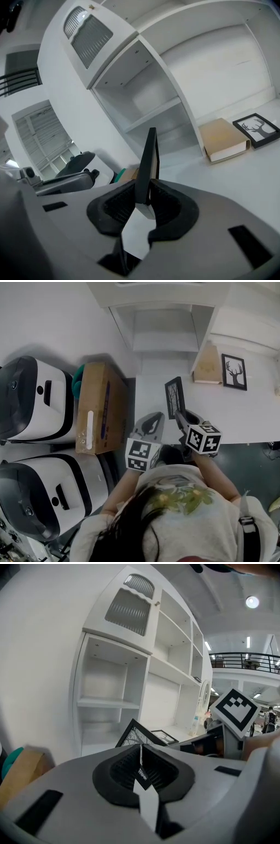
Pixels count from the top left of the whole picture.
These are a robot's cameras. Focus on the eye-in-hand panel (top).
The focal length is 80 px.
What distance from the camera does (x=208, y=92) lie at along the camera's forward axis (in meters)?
0.325

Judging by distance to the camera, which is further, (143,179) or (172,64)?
(172,64)

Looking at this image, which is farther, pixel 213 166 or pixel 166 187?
pixel 213 166

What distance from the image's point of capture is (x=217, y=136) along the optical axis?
0.245 metres

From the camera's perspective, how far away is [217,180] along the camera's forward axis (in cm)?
17.7

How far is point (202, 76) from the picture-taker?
0.297m

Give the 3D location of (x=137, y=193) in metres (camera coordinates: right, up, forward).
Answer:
(-0.004, -0.063, 0.088)

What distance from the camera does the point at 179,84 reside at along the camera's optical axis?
1.215 feet

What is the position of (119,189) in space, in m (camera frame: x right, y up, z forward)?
(-0.021, -0.050, 0.076)

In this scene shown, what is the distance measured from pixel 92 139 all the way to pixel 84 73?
0.836 m

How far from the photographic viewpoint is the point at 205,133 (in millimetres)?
301

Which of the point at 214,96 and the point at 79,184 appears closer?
the point at 79,184

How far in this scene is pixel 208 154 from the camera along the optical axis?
0.221 metres

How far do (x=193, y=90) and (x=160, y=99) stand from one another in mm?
195

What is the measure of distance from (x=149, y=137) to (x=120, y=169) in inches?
38.92

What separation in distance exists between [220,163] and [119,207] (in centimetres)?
33.3

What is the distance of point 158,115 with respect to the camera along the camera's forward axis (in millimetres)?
512
